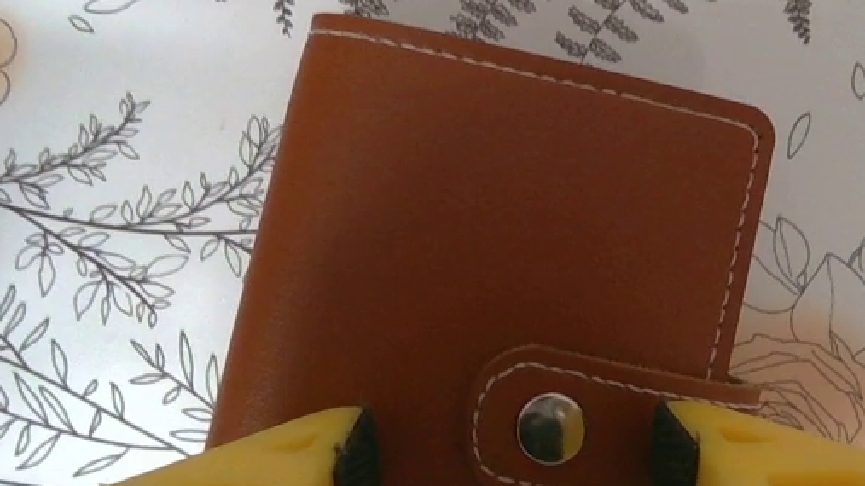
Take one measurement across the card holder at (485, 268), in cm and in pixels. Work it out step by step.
Actual span ≈ 7.6 cm
Opposite edges: (247, 275), (758, 393)
Span in the image = √((758 − 247)² + (393 − 275)²) = 524 px
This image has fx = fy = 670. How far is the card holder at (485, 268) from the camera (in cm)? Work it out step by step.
Depth = focal length × actual span ÷ span in the image = 670 × 7.6 ÷ 524 = 9.7 cm
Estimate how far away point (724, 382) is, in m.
0.096
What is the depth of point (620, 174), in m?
0.096
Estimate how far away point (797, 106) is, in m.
0.119
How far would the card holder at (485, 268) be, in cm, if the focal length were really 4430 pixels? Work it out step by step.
Depth = focal length × actual span ÷ span in the image = 4430 × 7.6 ÷ 524 = 64.3 cm
